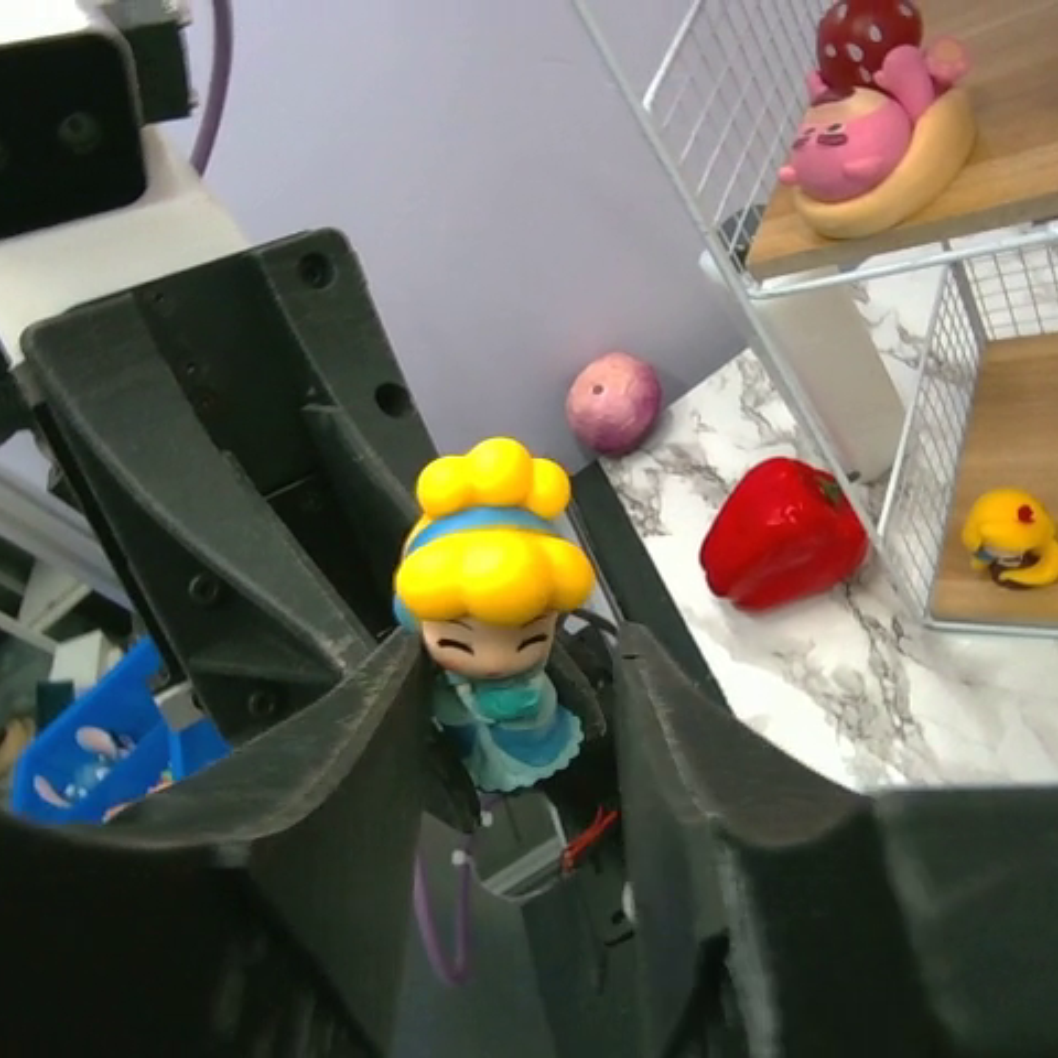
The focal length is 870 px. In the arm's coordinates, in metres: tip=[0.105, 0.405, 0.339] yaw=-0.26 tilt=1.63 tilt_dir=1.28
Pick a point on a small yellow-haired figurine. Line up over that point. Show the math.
Small yellow-haired figurine: at (490, 578)
Spot straight below the gripper: (542, 666)
Error right in the image ≈ 0.014 m (measured in the arm's xy plane; from this camera angle, the point appears left of the landing spot)
Error up in the image ≈ -0.012 m (measured in the arm's xy plane; from this camera angle, the point appears above the landing spot)
Image right, in the arm's axes = (cos(yaw), sin(yaw)) = (cos(-0.26), sin(-0.26)) = (0.966, -0.257)
Image up, in the arm's axes = (-sin(yaw), cos(yaw)) = (0.257, 0.966)
Move = error right × image right + error up × image up = 0.014 × (0.966, -0.257) + (-0.012) × (0.257, 0.966) = (0.010, -0.015) m
New position = tip + move = (0.105, 0.405) + (0.010, -0.015) = (0.115, 0.390) m
Distance to move = √(0.010² + (-0.015)²) = 0.018 m
Lined up before the move (within 0.02 m)? 0.018 < 0.02, so yes
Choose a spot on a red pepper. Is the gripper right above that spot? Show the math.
Red pepper: at (787, 538)
Spot straight below the gripper: (542, 666)
Error right in the image ≈ -0.008 m (measured in the arm's xy plane; from this camera angle, the point appears right of the landing spot)
Error up in the image ≈ 0.234 m
Image right, in the arm's axes = (cos(yaw), sin(yaw)) = (cos(-0.26), sin(-0.26)) = (0.966, -0.257)
Image up, in the arm's axes = (-sin(yaw), cos(yaw)) = (0.257, 0.966)
Move = error right × image right + error up × image up = -0.008 × (0.966, -0.257) + 0.234 × (0.257, 0.966) = (0.052, 0.228) m
New position = tip + move = (0.105, 0.405) + (0.052, 0.228) = (0.157, 0.633) m
Distance to move = √(0.052² + 0.228²) = 0.234 m
Lined up (within 0.02 m)? 0.234 ≥ 0.02, so no
